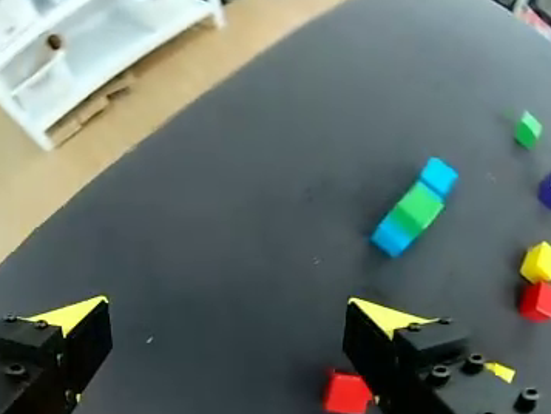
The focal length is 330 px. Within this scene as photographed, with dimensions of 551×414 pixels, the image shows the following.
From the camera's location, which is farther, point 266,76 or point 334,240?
point 266,76

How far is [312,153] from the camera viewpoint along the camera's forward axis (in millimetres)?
340

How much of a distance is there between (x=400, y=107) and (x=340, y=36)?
150 mm

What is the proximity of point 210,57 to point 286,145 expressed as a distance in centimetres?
133.5

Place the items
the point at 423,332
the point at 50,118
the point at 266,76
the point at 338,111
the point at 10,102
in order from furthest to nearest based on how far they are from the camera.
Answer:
the point at 50,118 → the point at 10,102 → the point at 266,76 → the point at 338,111 → the point at 423,332

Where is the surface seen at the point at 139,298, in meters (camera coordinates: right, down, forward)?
(-0.125, 0.089, 0.279)

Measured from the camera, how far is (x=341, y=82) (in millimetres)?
382

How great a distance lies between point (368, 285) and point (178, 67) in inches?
58.86

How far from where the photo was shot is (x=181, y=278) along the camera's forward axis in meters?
0.288

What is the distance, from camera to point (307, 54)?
1.334 ft

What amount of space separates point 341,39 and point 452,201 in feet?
0.900

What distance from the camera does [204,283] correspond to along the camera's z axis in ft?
0.939

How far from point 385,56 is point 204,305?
1.276ft

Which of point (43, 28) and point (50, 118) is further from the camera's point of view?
point (50, 118)

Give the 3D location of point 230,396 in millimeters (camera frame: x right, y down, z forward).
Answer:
(-32, 162, 242)

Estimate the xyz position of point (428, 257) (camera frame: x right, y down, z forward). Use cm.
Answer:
(14.8, 4.9, 28.8)

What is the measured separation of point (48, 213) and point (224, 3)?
1515mm

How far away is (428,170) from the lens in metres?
0.292

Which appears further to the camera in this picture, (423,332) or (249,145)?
(249,145)

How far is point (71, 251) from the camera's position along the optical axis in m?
0.299

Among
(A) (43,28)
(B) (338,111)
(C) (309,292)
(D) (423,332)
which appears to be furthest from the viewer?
(A) (43,28)

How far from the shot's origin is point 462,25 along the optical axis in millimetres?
445

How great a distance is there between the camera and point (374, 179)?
0.325 m
